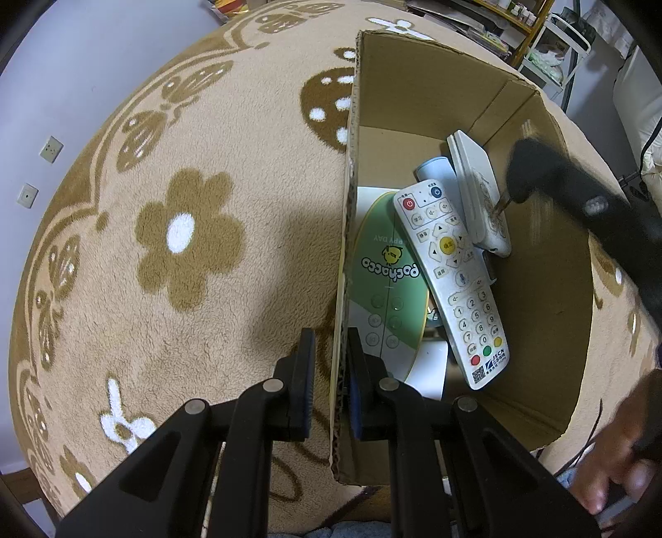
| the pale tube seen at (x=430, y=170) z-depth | 18 cm |
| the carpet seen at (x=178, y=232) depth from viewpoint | 19 cm |
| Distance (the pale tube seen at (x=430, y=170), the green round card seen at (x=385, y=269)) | 9 cm |
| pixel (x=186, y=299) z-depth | 18 cm |
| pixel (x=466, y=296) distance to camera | 15 cm |
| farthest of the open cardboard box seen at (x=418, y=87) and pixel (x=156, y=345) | pixel (x=156, y=345) |
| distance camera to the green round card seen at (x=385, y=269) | 16 cm |
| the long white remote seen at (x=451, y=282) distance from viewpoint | 15 cm |
